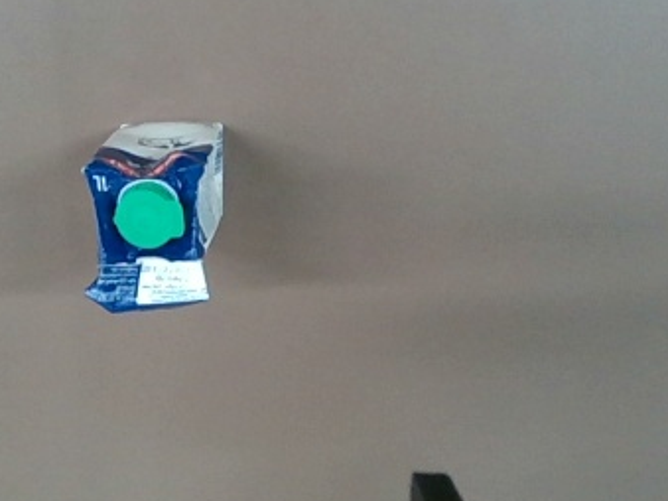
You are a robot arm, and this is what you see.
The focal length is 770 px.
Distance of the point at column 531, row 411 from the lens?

Roughly 639 mm.

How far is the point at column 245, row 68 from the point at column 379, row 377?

Roughly 262 mm.

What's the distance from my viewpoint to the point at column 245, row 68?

Roughly 539 mm.

